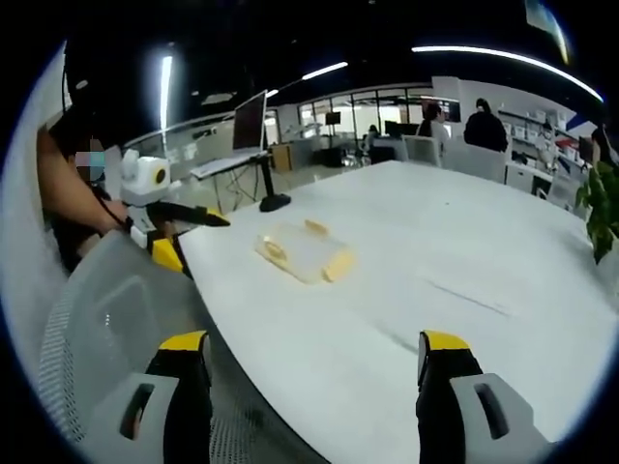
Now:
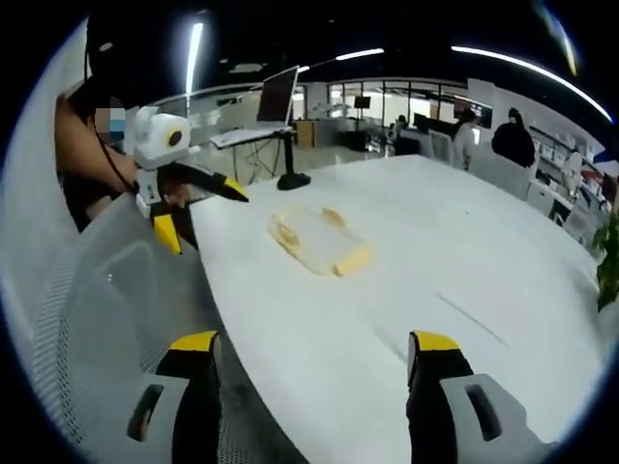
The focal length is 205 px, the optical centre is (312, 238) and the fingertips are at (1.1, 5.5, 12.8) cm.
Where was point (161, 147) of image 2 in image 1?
[149, 185]
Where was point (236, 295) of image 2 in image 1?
[233, 312]
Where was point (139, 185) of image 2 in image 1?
[133, 219]
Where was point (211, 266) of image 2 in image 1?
[206, 289]
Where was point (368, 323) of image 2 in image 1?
[362, 318]
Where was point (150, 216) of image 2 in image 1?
[147, 243]
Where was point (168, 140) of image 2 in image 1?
[155, 178]
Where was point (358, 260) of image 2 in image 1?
[341, 263]
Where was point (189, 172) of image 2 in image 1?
[173, 208]
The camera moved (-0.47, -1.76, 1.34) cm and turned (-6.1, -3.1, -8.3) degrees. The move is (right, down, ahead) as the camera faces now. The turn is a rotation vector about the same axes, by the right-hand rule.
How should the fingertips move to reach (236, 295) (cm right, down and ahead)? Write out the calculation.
Match in image 1: (233, 312)
Lens distortion: too large to triangulate
Estimated depth ≈ 25.2 cm
Right of the camera ≈ -10.1 cm
Down from the camera ≈ 7.6 cm
Offset = (right, down, depth) - fingertips = (-10.1, 7.6, 25.2) - (1.1, 5.5, 12.8) = (-11.2, 2.1, 12.4) cm
If I closed now, would that point be between the fingertips? no
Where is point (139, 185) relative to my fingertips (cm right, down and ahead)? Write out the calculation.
Match in image 1: (133, 219)
Lens distortion: too large to triangulate
Estimated depth ≈ 18.6 cm
Right of the camera ≈ -22.1 cm
Down from the camera ≈ -6.8 cm
Offset = (right, down, depth) - fingertips = (-22.1, -6.8, 18.6) - (1.1, 5.5, 12.8) = (-23.2, -12.3, 5.8) cm
If I closed now, would that point be between the fingertips? no
